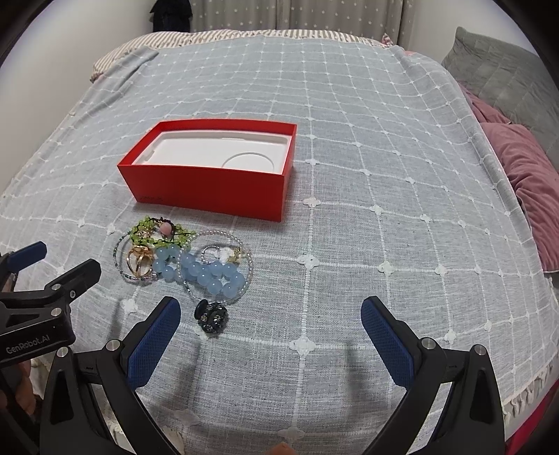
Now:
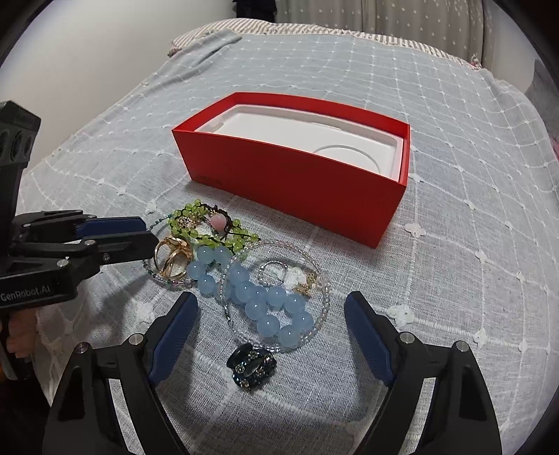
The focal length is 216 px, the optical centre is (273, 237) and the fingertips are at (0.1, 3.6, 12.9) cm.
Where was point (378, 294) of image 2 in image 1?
[288, 249]
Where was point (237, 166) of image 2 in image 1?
[170, 185]
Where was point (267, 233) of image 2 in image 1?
[201, 228]
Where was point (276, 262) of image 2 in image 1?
[212, 246]
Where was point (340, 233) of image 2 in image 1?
[252, 217]
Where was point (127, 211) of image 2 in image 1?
[92, 238]
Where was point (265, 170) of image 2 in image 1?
[191, 184]
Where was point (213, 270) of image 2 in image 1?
[170, 263]
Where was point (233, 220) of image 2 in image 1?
[176, 225]
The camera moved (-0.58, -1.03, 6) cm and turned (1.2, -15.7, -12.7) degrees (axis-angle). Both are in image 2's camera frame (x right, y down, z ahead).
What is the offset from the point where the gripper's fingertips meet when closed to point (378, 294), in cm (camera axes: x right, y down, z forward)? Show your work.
Same point in image 1: (288, 249)
Lens distortion: too large to triangulate
Estimated depth ~ 11.6 cm
Right of the camera ~ 6.4 cm
Down from the camera ~ 3.4 cm
Offset = (right, down, depth) - fingertips = (6.4, 3.4, 11.6) - (0.1, 3.6, 12.9) = (6.3, -0.2, -1.3) cm
Between the fingers? no
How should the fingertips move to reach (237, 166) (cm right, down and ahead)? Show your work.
Same point in image 1: (170, 185)
Lens distortion: too large to triangulate
Estimated depth ~ 14.7 cm
Right of the camera ~ -2.6 cm
Down from the camera ~ -5.1 cm
Offset = (right, down, depth) - fingertips = (-2.6, -5.1, 14.7) - (0.1, 3.6, 12.9) = (-2.7, -8.7, 1.8) cm
Between the fingers? no
